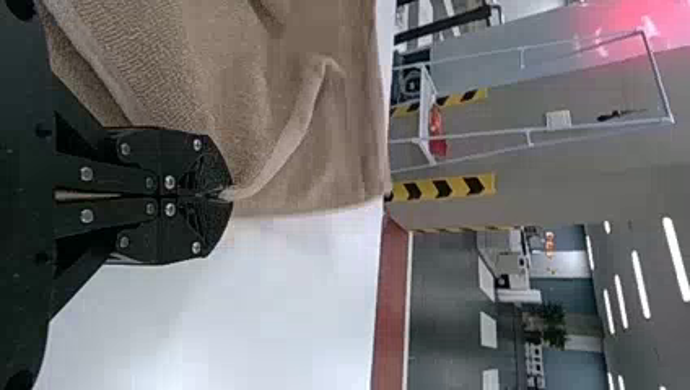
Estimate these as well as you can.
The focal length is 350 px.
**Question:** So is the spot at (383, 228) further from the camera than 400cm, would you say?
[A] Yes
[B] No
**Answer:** [B]

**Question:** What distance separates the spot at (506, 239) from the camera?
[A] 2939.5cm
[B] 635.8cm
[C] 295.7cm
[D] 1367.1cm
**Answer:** [B]

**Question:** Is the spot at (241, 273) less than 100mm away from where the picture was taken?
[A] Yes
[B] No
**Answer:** [B]

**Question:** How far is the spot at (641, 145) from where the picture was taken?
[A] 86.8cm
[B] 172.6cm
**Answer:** [B]

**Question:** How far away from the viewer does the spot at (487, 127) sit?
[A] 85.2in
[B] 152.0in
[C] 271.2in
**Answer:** [A]

